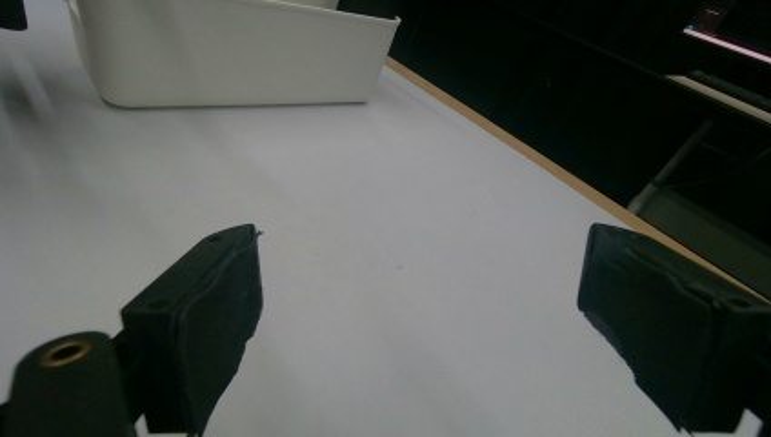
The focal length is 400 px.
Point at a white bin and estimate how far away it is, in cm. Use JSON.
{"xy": [175, 51], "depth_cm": 29.2}
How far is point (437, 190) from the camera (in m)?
0.353
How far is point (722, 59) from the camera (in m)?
1.314
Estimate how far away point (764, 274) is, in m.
1.335
